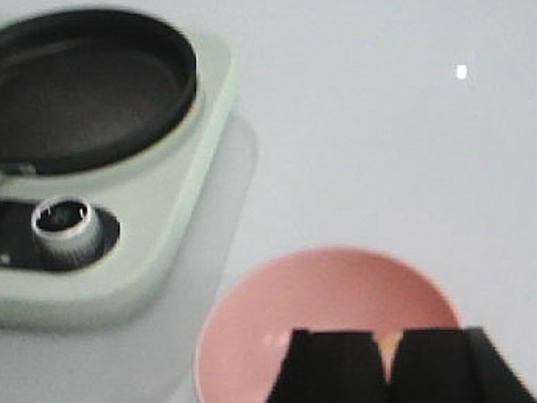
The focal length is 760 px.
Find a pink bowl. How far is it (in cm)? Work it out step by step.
Pixel: (327, 287)
Opposite edges: (196, 385), (410, 268)
Apparent size = sqrt((410 - 196)^2 + (385 - 268)^2) = 244 px
True size ≈ 12.7 cm
Depth = focal length * true size / apparent size = 760 * 12.7 / 244 = 39.6 cm
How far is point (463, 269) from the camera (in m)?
0.49
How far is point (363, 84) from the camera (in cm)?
62.3
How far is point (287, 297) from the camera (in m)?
0.42
